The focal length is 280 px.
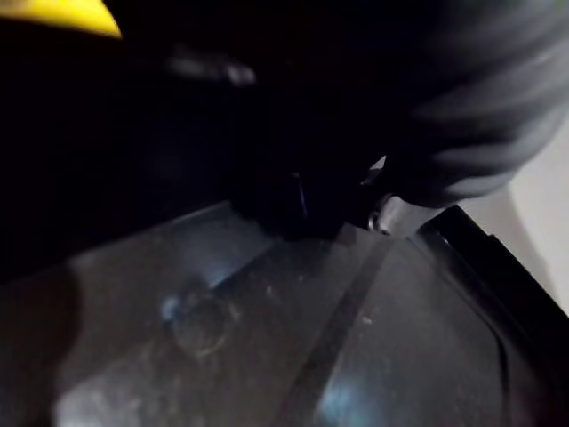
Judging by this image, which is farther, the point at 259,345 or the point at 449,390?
the point at 449,390

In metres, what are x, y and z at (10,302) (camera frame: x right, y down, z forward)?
(-0.055, 0.014, 0.054)

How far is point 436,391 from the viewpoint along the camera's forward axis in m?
0.104

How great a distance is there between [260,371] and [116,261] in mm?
45

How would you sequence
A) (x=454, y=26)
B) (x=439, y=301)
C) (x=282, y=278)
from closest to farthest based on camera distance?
1. (x=454, y=26)
2. (x=282, y=278)
3. (x=439, y=301)

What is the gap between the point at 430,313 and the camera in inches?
5.24

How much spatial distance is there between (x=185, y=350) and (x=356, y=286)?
0.069 m

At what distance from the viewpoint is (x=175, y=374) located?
0.061 meters

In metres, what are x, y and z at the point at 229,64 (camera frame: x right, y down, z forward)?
(-0.015, -0.041, 0.069)

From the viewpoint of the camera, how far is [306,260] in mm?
102

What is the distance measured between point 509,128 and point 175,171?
0.260ft

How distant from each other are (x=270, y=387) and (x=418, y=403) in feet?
0.193

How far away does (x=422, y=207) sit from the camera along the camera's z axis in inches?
3.08

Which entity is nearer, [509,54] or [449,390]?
[509,54]

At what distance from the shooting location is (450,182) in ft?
0.212

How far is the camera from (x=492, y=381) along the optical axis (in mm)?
133

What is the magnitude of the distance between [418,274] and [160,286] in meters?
0.125

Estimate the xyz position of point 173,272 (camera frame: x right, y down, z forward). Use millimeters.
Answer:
(-31, 12, 74)

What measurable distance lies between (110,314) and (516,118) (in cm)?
9.0

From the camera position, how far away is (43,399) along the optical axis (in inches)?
1.91

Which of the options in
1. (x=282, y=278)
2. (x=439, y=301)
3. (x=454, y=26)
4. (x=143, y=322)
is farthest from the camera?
(x=439, y=301)

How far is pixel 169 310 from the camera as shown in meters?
0.068

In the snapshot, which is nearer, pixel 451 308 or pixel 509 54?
pixel 509 54
